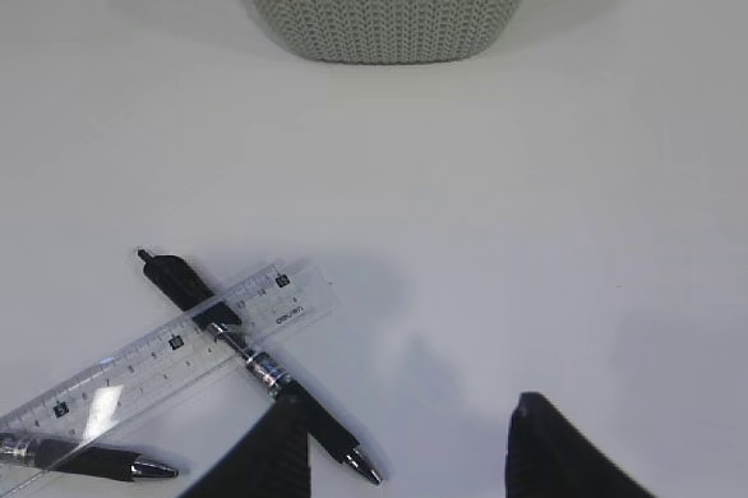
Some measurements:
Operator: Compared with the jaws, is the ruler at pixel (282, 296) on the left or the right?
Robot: Should be left.
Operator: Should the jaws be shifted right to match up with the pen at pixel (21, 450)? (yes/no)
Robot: No.
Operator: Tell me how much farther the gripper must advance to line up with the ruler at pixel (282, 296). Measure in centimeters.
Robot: Estimated 14.6 centimeters.
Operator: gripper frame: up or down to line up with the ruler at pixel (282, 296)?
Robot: Go down.
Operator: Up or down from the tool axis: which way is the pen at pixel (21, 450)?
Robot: Move down.
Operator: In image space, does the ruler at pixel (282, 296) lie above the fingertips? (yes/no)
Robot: Yes.
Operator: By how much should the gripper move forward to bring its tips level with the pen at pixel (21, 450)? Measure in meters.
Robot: 0.100 meters or so.
